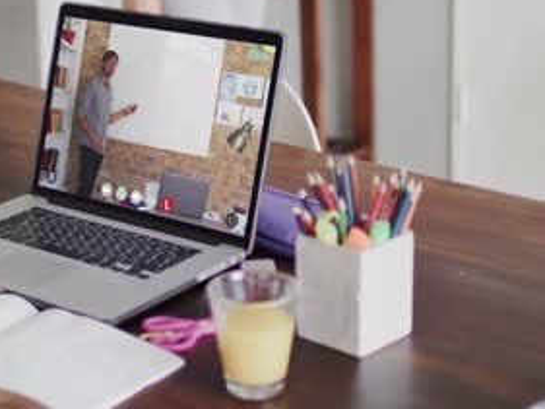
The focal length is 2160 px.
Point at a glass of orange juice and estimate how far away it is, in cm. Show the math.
Position in the image: (255, 330)
Opposite edges: (251, 272), (256, 398)
Apparent size = sqrt((256 - 251)**2 + (398 - 272)**2) = 126 px
Real size ~ 12.3 cm
Distance from the camera = focal length * real size / apparent size = 2160 * 12.3 / 126 = 210.9 cm
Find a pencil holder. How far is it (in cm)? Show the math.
Position in the image: (355, 293)
Opposite edges: (299, 297), (412, 291)
Apparent size = sqrt((412 - 299)**2 + (297 - 291)**2) = 113 px
Real size ~ 11.4 cm
Distance from the camera = focal length * real size / apparent size = 2160 * 11.4 / 113 = 217.9 cm
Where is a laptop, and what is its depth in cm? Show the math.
Position in the image: (125, 163)
Opposite edges: (16, 291), (249, 31)
Apparent size = sqrt((249 - 16)**2 + (291 - 31)**2) = 349 px
Real size ~ 39.9 cm
Distance from the camera = focal length * real size / apparent size = 2160 * 39.9 / 349 = 246.9 cm
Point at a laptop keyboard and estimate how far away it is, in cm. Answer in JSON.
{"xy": [90, 243], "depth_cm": 247.2}
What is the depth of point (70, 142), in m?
2.580
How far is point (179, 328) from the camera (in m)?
2.252
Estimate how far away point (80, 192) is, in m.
2.574
